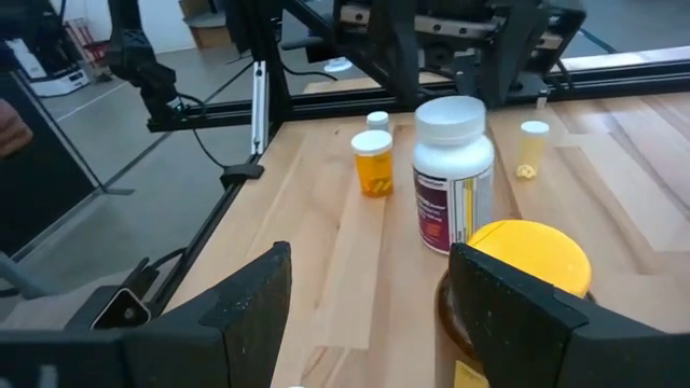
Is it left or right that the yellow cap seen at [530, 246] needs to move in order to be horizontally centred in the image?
Left

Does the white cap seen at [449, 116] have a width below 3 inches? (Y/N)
Y

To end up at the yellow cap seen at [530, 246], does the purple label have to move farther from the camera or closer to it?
Closer

